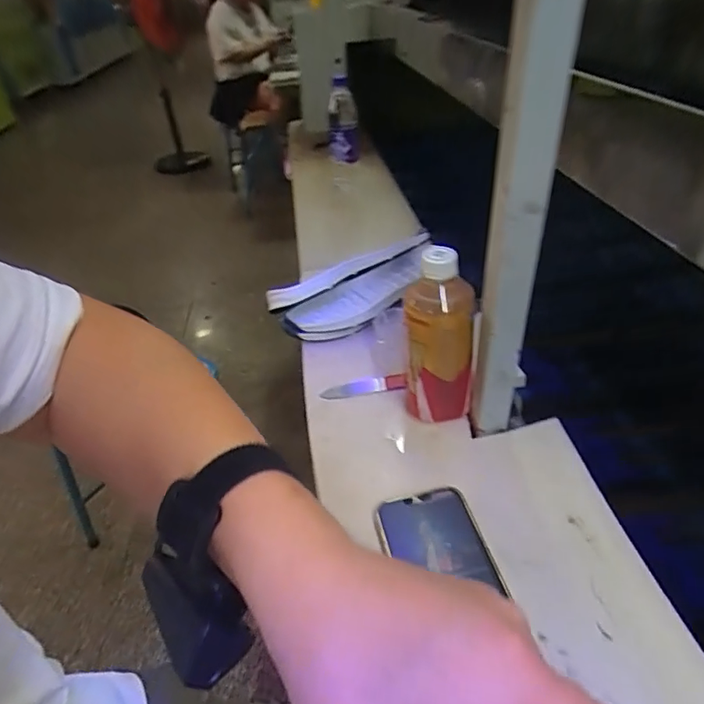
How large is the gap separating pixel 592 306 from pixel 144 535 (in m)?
1.17

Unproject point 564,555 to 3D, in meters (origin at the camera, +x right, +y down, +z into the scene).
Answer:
(0.174, 0.167, 0.410)

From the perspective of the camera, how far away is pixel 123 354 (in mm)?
297

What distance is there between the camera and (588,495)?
17.26 inches

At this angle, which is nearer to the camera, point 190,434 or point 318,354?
point 190,434

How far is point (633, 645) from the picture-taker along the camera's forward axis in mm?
354

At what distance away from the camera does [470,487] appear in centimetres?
47.7

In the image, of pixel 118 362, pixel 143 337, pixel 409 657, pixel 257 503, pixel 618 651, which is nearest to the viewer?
pixel 409 657

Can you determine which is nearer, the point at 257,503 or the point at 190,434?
the point at 257,503

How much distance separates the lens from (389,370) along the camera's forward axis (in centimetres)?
61.7

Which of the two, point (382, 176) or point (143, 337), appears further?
point (382, 176)

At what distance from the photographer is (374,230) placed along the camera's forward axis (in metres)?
1.27

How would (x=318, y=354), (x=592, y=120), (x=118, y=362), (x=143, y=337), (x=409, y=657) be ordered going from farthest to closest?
(x=318, y=354) → (x=592, y=120) → (x=143, y=337) → (x=118, y=362) → (x=409, y=657)

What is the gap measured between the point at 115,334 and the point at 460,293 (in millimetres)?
281

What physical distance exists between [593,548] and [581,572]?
24 millimetres

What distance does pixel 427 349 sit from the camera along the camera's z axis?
0.47 metres

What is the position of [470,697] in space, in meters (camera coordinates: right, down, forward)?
(0.038, 0.111, 0.161)

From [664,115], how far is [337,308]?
424 millimetres

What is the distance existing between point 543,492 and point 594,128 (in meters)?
0.31

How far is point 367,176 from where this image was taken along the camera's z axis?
117.2 centimetres

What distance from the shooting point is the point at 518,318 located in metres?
0.42

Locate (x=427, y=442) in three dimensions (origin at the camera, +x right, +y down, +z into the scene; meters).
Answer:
(0.079, 0.094, 0.523)

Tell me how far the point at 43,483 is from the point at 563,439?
4.582 ft
